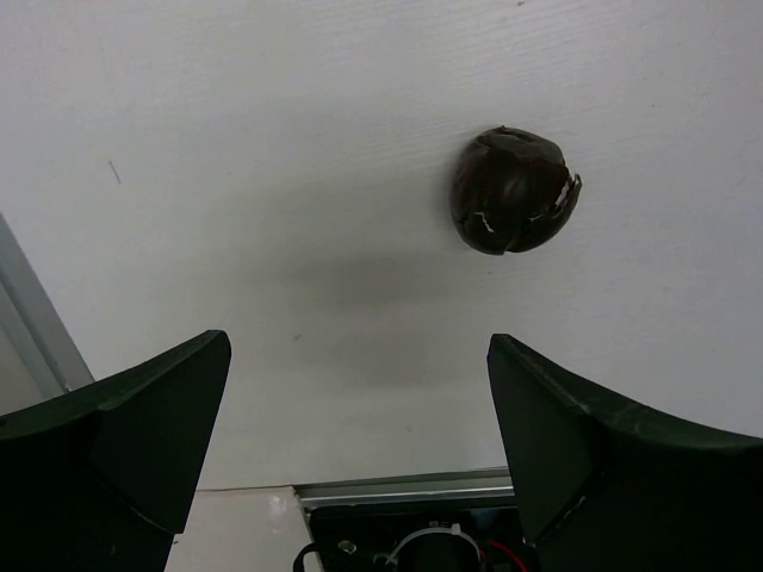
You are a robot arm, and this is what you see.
Operator: Looking at the plum, how wide is it? (in meters)
Robot: 0.056
